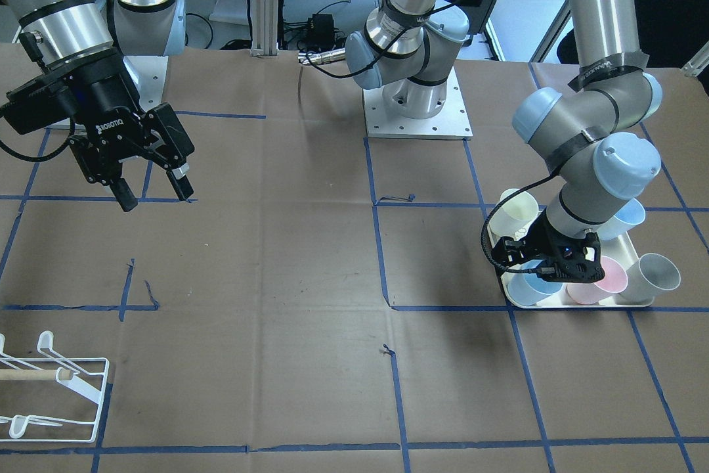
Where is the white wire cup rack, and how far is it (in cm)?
(37, 411), 74.4 cm
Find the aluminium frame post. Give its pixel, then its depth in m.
(264, 13), 1.090 m
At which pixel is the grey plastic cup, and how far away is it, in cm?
(653, 275), 87.9 cm
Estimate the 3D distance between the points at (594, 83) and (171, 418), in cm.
83.1
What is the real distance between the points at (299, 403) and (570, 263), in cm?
47.5
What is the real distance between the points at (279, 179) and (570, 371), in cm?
67.2
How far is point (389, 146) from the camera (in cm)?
106.7
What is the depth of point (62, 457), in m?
0.715
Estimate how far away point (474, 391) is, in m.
0.796
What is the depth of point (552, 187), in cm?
103.0
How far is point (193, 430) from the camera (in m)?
0.742
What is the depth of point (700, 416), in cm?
79.6
